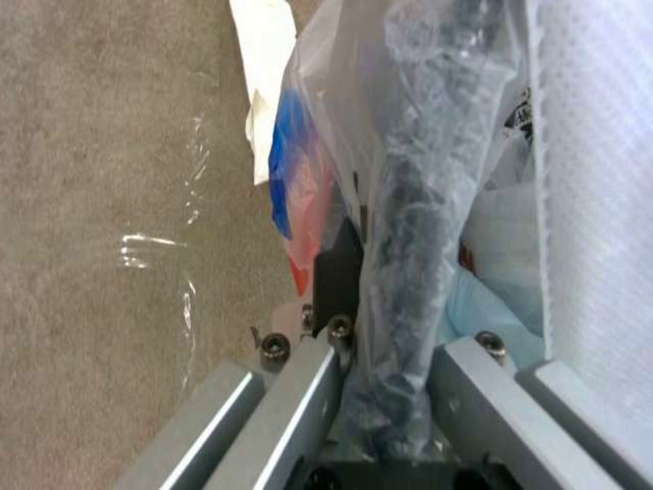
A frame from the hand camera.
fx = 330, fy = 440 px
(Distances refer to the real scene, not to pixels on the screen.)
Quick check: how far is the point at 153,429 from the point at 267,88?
~359mm.
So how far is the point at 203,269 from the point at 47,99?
~267mm.
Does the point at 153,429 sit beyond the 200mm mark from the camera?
Yes.
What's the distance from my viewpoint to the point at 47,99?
~433mm.
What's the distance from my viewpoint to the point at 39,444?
~371mm.
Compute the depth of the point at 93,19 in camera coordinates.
~463mm.
